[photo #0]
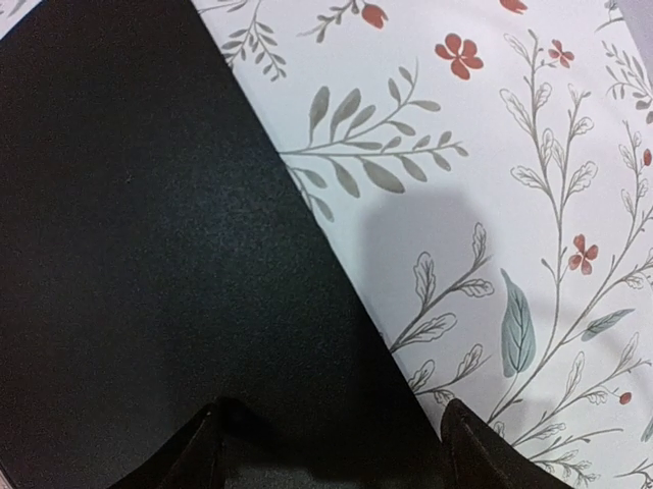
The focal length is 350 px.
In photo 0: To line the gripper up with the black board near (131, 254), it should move 6 centimetres left and 4 centimetres up.
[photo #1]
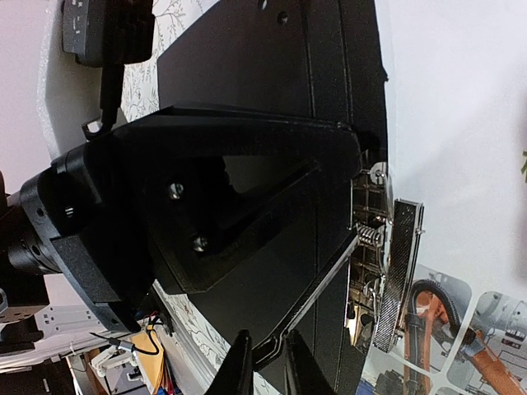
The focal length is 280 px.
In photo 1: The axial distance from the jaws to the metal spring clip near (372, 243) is 3 centimetres.
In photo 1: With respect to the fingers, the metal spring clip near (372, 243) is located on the right.
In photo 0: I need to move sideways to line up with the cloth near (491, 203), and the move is 5 centimetres right.
